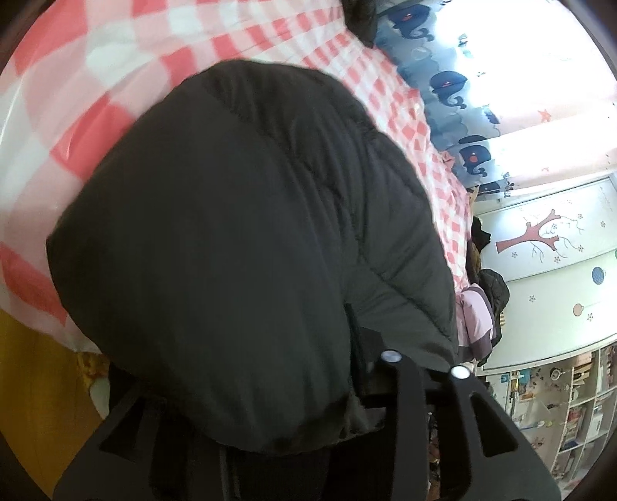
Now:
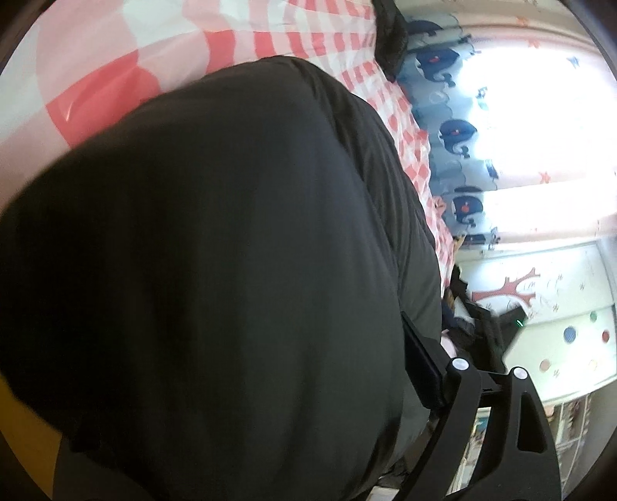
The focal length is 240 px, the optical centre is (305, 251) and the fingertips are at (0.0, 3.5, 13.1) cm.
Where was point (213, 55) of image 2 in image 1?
[175, 73]
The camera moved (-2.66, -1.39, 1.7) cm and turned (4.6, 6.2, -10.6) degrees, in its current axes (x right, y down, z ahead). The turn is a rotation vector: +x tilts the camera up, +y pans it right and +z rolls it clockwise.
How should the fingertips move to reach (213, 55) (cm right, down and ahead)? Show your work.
Match in image 1: (175, 73)
Lens distortion: too large to triangulate
Depth by eye ~ 12.4 cm
Right of the camera ~ -6.9 cm
Down from the camera ~ -14.7 cm
Offset = (right, down, depth) - fingertips = (-6.9, -14.7, 12.4) - (0.0, 3.5, 13.1) = (-6.9, -18.2, -0.7) cm
Would the fingertips close on that exact spot? no
